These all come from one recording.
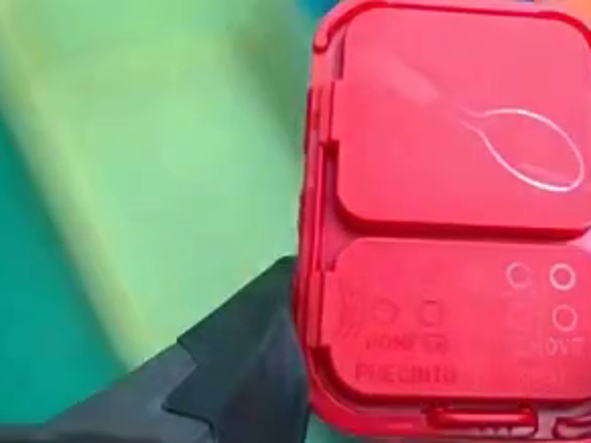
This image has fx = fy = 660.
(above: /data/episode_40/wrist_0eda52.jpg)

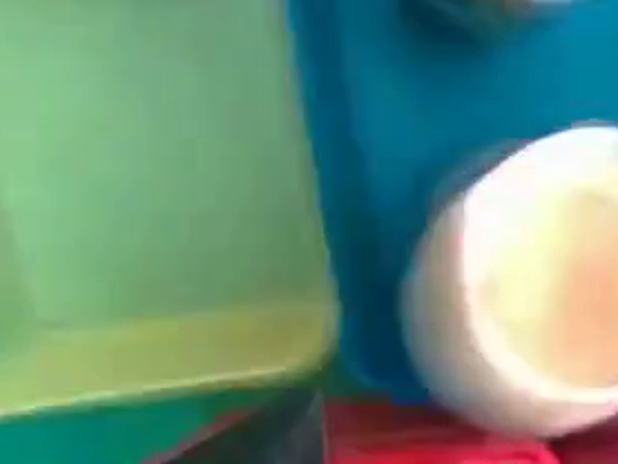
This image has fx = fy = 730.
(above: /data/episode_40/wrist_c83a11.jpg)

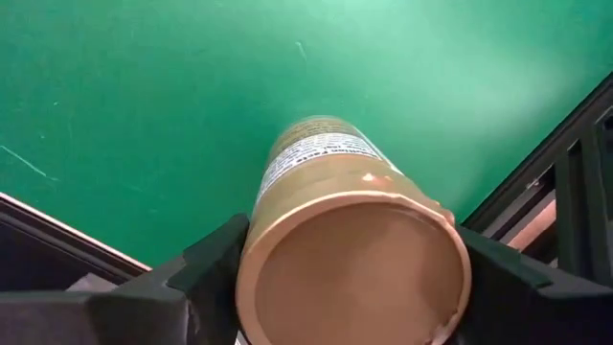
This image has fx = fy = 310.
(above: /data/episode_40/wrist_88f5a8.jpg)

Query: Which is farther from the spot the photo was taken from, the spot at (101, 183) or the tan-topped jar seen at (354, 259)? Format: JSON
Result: {"result": "spot at (101, 183)"}
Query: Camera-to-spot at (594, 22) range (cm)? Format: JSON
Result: {"result_cm": 20.0}
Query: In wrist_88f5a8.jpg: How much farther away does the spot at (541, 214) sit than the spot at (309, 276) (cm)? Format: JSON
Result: {"result_cm": 15.8}
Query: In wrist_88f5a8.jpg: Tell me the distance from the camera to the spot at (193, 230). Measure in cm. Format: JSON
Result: {"result_cm": 23.4}
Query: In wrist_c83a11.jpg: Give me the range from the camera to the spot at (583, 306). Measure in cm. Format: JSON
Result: {"result_cm": 13.8}
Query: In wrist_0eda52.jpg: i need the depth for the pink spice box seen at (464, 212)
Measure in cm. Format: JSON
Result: {"result_cm": 8.5}
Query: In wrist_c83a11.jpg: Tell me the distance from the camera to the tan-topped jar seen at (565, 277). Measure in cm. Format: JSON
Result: {"result_cm": 13.9}
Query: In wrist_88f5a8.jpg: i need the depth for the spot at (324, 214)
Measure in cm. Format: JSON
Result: {"result_cm": 7.0}
